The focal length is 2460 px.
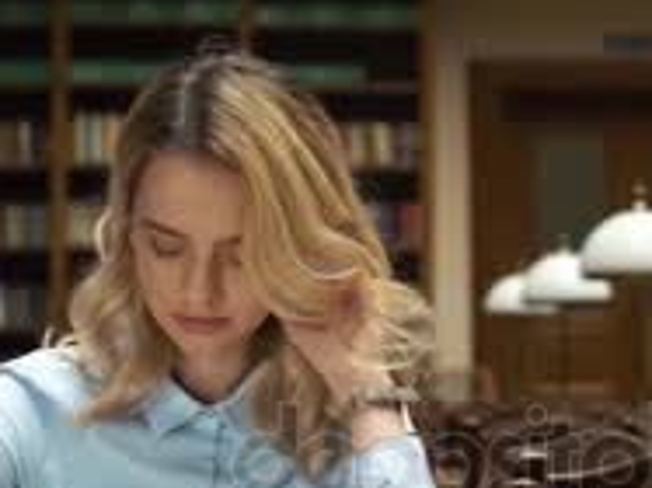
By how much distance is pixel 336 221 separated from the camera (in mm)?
2211

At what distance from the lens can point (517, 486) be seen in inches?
93.6

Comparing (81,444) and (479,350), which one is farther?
(479,350)

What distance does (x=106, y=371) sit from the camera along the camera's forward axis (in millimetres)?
2306

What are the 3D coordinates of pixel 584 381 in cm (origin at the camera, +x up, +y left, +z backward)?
(-69, -129, -1227)

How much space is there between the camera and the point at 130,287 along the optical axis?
232 cm

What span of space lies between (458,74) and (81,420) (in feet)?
32.8

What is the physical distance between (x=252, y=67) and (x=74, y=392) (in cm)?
34

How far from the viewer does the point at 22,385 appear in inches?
90.4

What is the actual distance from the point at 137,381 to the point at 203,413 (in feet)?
0.22

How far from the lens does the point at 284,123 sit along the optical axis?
2.18 m

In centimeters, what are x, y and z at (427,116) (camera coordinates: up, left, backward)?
(60, -48, -1169)

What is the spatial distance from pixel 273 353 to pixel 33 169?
9.47 metres

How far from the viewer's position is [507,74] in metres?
12.2

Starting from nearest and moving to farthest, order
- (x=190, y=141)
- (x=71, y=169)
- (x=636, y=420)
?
(x=190, y=141) < (x=636, y=420) < (x=71, y=169)

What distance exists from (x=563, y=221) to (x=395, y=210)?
1.11 meters

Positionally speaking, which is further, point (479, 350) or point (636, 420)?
point (479, 350)

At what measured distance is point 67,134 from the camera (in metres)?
11.6

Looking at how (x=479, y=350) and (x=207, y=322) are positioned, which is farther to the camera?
(x=479, y=350)

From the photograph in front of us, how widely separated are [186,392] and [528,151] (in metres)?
10.3

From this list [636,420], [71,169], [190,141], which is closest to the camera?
[190,141]

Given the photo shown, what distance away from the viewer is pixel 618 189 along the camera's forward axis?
40.9 feet

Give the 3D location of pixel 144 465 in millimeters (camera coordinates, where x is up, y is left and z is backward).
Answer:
(-202, 164, -2272)
